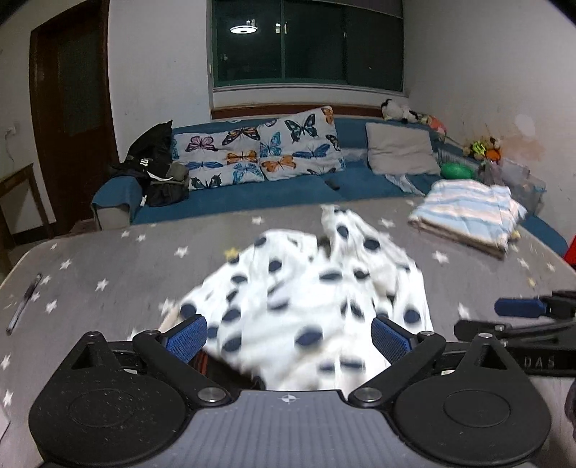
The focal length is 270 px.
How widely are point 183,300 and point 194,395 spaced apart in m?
0.245

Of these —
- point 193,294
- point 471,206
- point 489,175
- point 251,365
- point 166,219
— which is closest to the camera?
point 251,365

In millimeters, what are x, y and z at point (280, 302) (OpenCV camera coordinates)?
(-7, 41, 224)

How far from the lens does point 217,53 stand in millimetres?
1948

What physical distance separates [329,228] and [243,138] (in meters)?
1.560

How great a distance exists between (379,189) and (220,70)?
187.8 cm

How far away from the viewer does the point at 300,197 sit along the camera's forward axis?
139.7cm

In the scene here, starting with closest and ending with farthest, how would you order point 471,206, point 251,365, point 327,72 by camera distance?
point 251,365 → point 471,206 → point 327,72

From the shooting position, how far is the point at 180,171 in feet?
4.650

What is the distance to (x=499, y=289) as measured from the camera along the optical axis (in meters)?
0.297

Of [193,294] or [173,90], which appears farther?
[173,90]

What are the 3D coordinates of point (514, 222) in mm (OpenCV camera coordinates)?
(421, -58, 368)

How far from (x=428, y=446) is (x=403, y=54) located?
337.0cm

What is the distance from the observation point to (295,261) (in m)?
0.303

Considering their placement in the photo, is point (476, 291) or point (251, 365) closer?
point (251, 365)

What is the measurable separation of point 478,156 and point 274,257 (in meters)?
2.034

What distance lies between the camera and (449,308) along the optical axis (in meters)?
0.279

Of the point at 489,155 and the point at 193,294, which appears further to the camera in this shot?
the point at 489,155

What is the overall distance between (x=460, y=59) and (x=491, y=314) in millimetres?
2465

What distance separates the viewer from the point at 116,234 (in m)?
0.443

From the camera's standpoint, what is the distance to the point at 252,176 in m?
1.592

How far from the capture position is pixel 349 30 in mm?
2006

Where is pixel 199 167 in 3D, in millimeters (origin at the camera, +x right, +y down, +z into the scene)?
(-568, -543, 1573)
